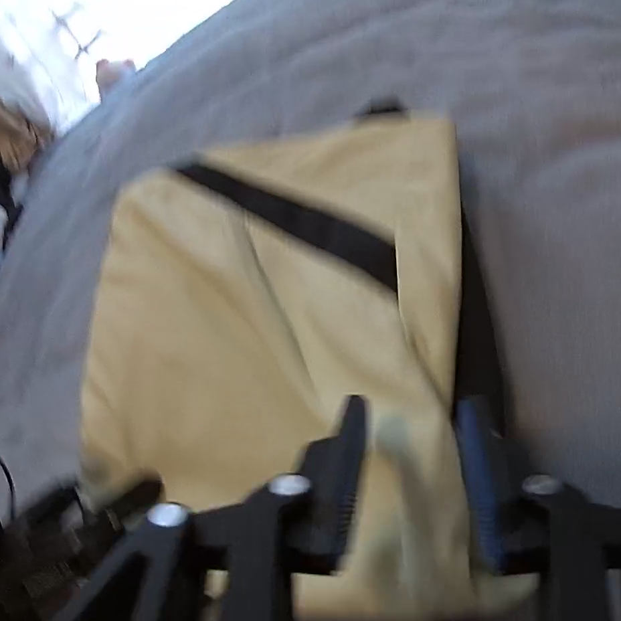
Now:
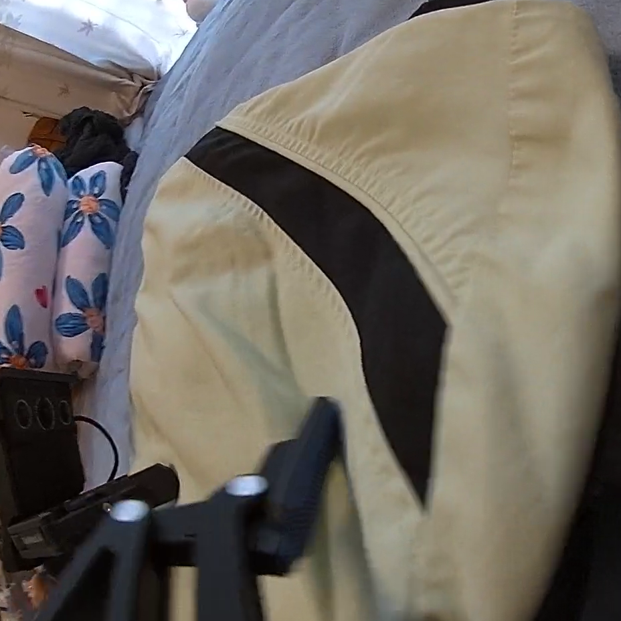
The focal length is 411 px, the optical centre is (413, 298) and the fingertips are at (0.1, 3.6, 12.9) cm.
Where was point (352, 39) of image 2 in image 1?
[292, 129]
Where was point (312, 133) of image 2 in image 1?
[285, 180]
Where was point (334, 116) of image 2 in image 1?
[306, 173]
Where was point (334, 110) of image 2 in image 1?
[305, 169]
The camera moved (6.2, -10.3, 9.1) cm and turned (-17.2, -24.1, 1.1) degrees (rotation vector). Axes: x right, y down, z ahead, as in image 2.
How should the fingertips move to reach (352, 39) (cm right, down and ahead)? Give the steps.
Same point in image 1: (292, 129)
Lens distortion: too large to triangulate
Depth ≈ 20.9 cm
Right of the camera ≈ -3.7 cm
Down from the camera ≈ -15.6 cm
From the fingertips = (right, down, depth) - fingertips = (-3.7, -15.6, 20.9) - (0.1, 3.6, 12.9) = (-3.8, -19.2, 8.0) cm
Between the fingers? no
